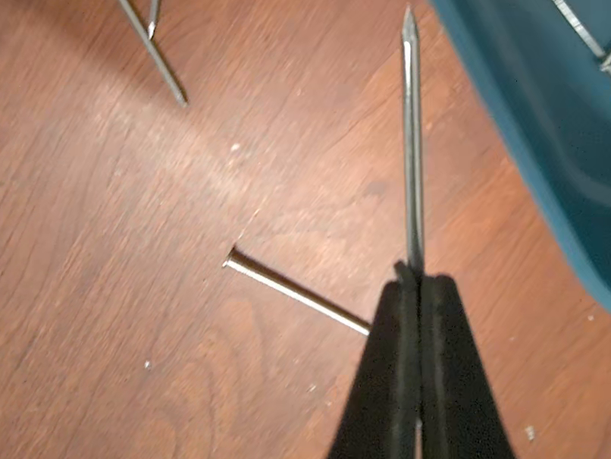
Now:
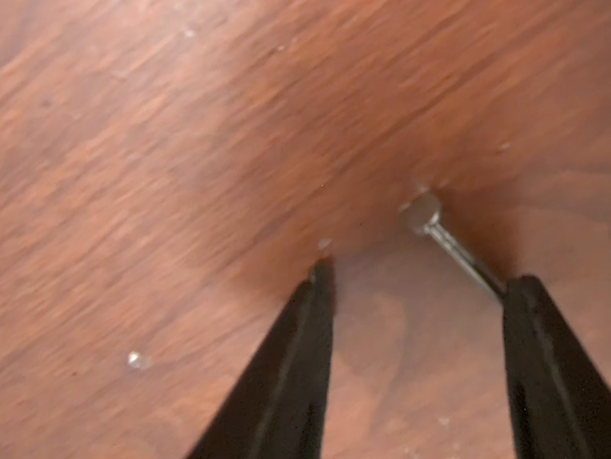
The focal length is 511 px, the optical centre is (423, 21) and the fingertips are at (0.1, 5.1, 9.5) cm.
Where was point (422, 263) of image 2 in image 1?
[239, 279]
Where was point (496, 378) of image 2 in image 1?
[309, 329]
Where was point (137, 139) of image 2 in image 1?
[122, 257]
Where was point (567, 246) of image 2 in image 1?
[305, 247]
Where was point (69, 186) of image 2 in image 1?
[104, 286]
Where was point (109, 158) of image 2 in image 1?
[115, 268]
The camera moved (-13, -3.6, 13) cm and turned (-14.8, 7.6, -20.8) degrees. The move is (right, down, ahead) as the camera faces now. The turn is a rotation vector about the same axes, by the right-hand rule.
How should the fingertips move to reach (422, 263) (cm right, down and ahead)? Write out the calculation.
In image 1: (239, 279)
Lens distortion: small
Corrected for the turn = (239, 279) rotated by (14.8, -7.6, 20.8) degrees = (119, 53)
Disparity in x = 119 − 422 = -303 px
Pixels from centre = 119 − 423 = -304 px
Depth = (focal length × move right − pixels from centre × move ahead) / disparity = (511 × (-13) − (-304) × 13) / (-303) = (-6643 − (-3952)) / (-303) = -2691 / (-303) = 8.9 cm
Right of the camera ≈ 0.0 cm
Down from the camera ≈ 3.9 cm
Offset = (right, down, depth) − fingertips = (0.0, 3.9, 8.9) − (0.1, 5.1, 9.5) = (-0.1, -1.2, -0.6) cm
Between the fingers? maybe
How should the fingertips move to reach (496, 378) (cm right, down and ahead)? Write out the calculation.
In image 1: (309, 329)
Lens distortion: small
Corrected for the turn = (309, 329) rotated by (14.8, -7.6, 20.8) degrees = (176, 116)
Disparity in x = 176 − 496 = -320 px
Pixels from centre = 176 − 423 = -247 px
Depth = (focal length × move right − pixels from centre × move ahead) / disparity = (511 × (-13) − (-247) × 13) / (-320) = (-6643 − (-3211)) / (-320) = -3432 / (-320) = 10.7 cm
Right of the camera ≈ 1.5 cm
Down from the camera ≈ 7.0 cm
Offset = (right, down, depth) − fingertips = (1.5, 7.0, 10.7) − (0.1, 5.1, 9.5) = (1.4, 1.9, 1.2) cm
Between the fingers? no
